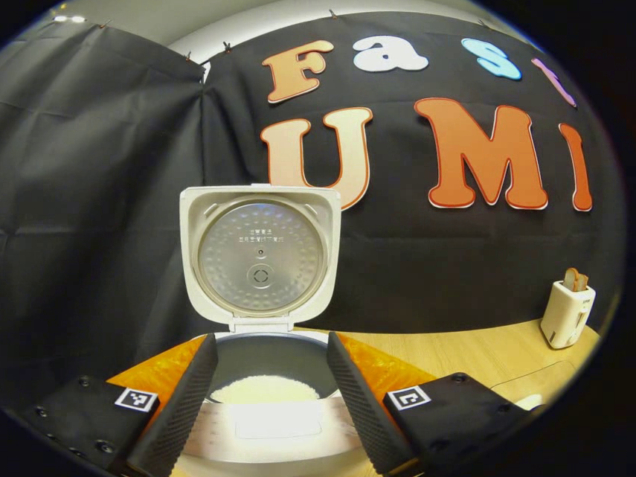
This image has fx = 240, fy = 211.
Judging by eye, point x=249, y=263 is 35 cm from the camera.
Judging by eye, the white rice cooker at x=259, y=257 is 35 cm from the camera.
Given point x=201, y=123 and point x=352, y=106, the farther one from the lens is point x=201, y=123.
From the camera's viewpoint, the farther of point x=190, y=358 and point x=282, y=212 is point x=282, y=212.
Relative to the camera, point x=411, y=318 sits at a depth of 60 cm.
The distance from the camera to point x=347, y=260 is 61 cm.
